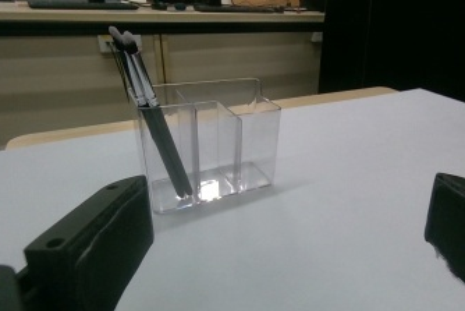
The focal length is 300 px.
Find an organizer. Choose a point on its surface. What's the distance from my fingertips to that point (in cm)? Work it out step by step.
Where the fingertips would meet: pixel (285, 187), depth ≈ 11.4 cm
Organizer: pixel (219, 115), depth ≈ 25.4 cm
Forward = object depth - fingertip depth = 25.4 - 11.4 = 14.0 cm
Right of the fingertips ≈ -4.3 cm
Down from the fingertips ≈ -5.1 cm
Total distance = √(forward² + right² + down²) = √(14.0² + (-4.3)² + (-5.1)²) = 15.5 cm
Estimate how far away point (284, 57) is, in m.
1.802
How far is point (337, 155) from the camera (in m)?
0.397
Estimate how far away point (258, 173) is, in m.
0.307
